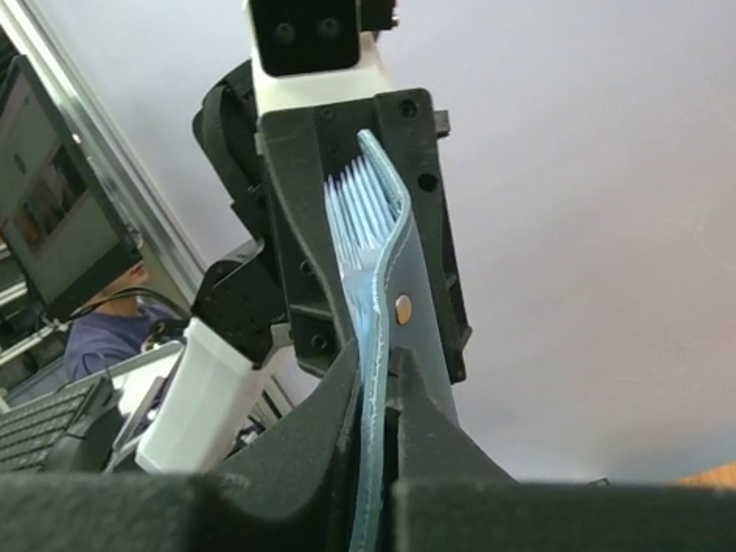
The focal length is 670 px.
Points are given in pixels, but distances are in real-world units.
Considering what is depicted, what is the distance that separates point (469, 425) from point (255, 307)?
1.499 feet

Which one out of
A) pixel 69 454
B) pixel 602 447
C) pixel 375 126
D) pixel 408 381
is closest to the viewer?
pixel 408 381

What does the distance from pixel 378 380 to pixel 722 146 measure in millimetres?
606

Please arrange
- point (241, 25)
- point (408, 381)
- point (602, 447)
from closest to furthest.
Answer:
1. point (408, 381)
2. point (241, 25)
3. point (602, 447)

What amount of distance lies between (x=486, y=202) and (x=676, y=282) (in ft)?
0.683

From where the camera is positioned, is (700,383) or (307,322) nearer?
(307,322)

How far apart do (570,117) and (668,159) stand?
0.102 meters

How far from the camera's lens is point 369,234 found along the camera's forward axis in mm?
160

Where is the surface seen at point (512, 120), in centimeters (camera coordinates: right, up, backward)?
(14.2, 15.2, -64.6)

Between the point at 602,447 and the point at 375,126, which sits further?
the point at 602,447

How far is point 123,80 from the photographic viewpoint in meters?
0.726

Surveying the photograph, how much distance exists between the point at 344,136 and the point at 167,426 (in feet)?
1.010

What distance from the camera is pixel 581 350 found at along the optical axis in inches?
27.88

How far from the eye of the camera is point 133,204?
75.4 centimetres

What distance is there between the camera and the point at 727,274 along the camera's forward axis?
0.643m

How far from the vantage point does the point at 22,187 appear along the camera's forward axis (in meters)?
0.721

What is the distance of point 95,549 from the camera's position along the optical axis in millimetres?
32

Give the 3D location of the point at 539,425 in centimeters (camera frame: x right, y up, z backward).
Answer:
(19.6, -17.0, -75.0)

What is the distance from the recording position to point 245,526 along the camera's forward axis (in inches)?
1.67

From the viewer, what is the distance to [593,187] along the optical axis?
649 millimetres

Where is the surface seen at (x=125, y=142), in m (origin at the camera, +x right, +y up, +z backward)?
(-0.265, 0.147, -0.751)

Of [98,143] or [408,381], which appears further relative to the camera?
[98,143]

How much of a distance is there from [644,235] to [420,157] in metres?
0.476
